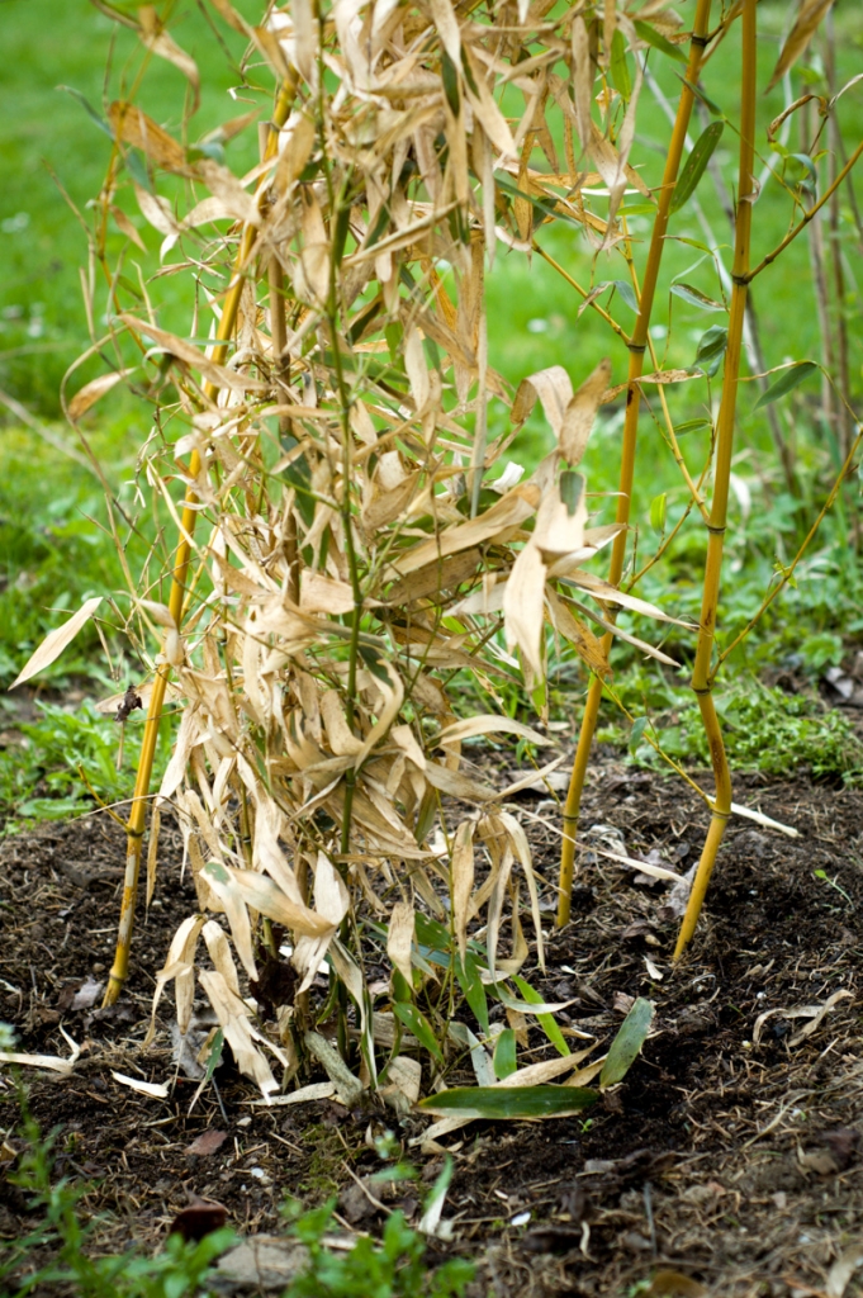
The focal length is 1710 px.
How far is the dried bamboo leaf located at (56, 642) from where the picture was taken, in cm?
around 132 centimetres
Give the 3D distance separating the yellow bamboo cane located at (175, 597) and the dried bamboo leaf located at (56, 642). Measure in cm.
around 11 centimetres
What's the depth of the green bamboo leaf located at (508, 1102) in this frame, in cm?
around 125 centimetres
How far does the camera sit from the yellow bamboo cane located at (175, 597), in cm?
around 129 centimetres
